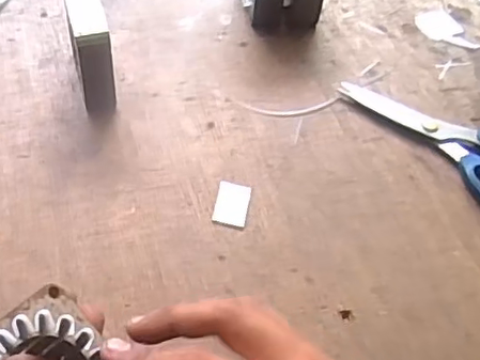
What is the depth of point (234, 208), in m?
0.431
